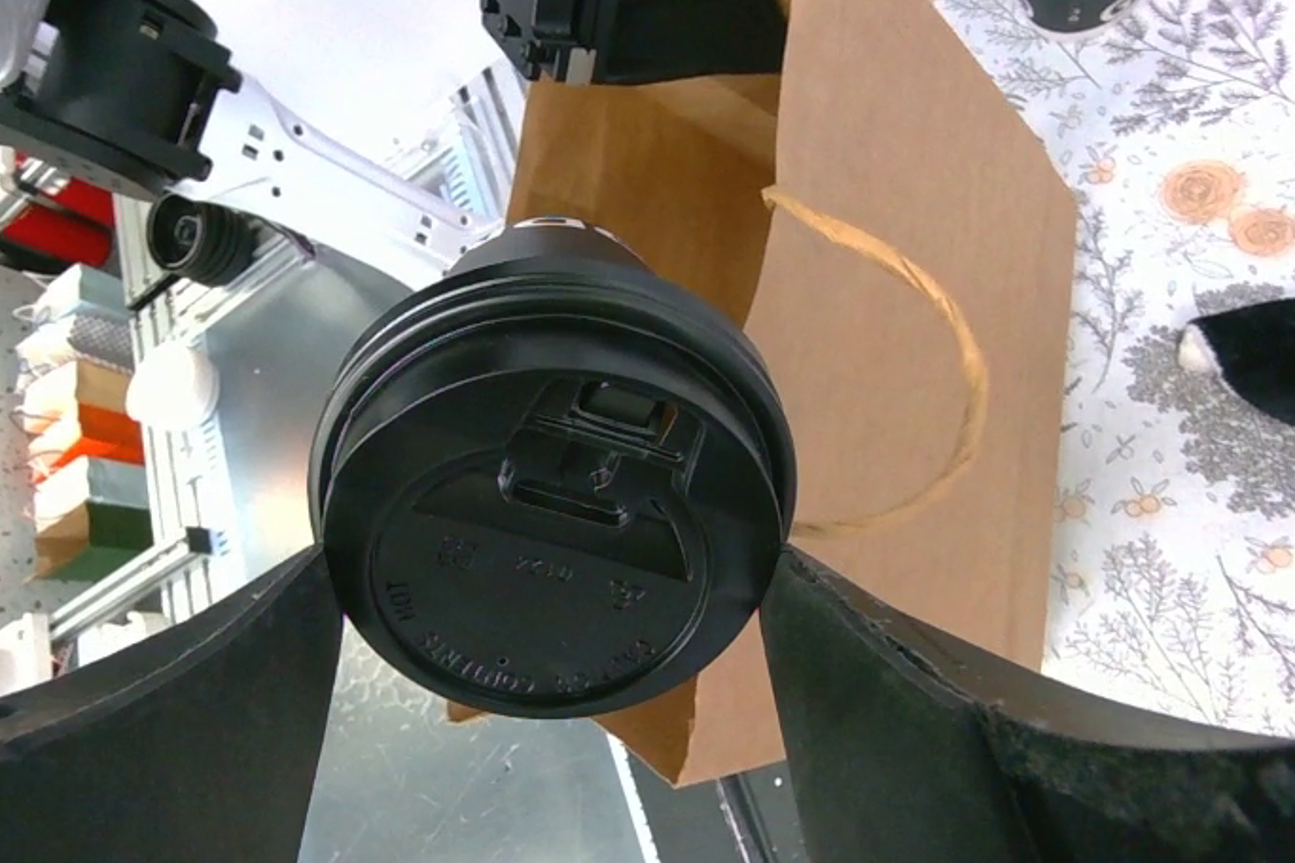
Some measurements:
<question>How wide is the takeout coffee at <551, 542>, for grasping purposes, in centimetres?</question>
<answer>~8.1 centimetres</answer>
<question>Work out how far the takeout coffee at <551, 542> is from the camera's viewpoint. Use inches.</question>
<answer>~5.4 inches</answer>
